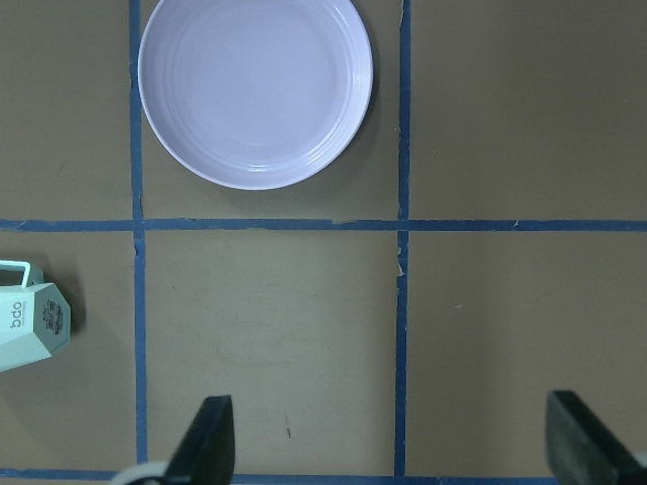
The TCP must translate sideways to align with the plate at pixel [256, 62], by 9.5 cm left.
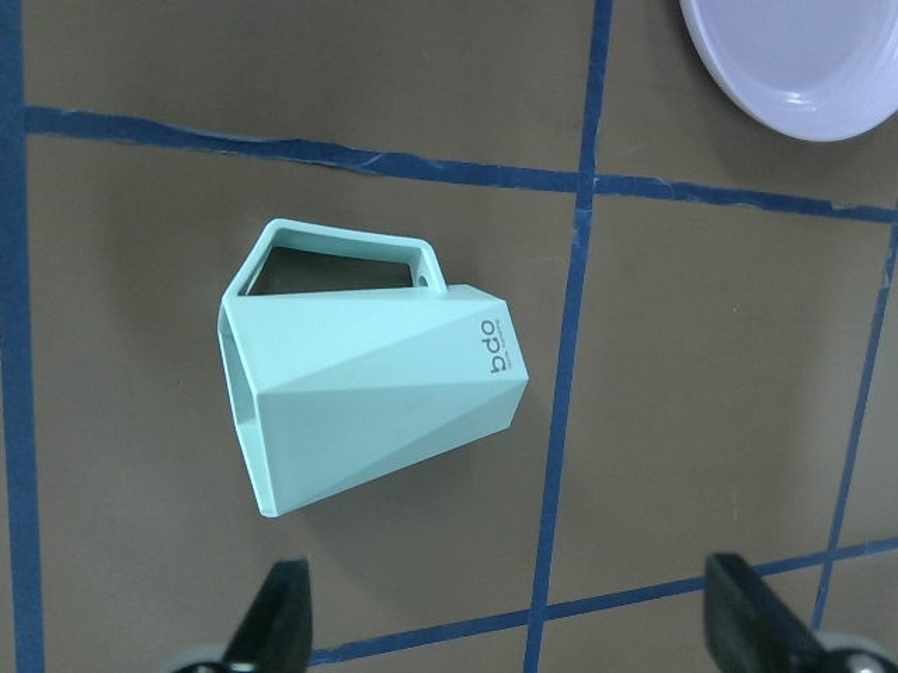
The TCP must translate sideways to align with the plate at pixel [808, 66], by 18.2 cm right.
